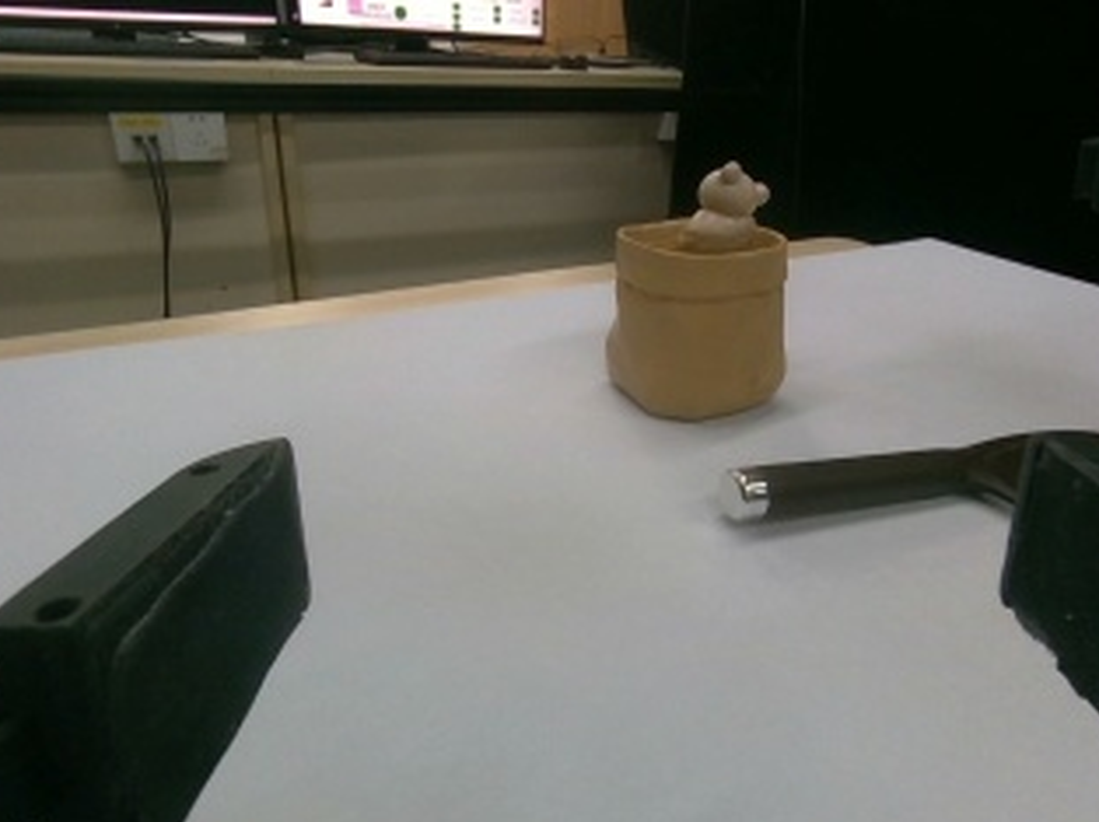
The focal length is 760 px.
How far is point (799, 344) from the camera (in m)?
0.438
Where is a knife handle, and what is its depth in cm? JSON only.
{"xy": [869, 480], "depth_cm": 28.1}
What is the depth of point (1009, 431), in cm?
35.3
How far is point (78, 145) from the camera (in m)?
1.206
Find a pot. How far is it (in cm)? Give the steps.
Position in the image: (698, 316)
Endpoints: (617, 292), (782, 292)
Size in the image = 782 − 617 = 165 px
Physical size ≈ 7.3 cm
Distance from the camera = focal length × physical size / size in the image = 760 × 7.3 / 165 = 33.6 cm
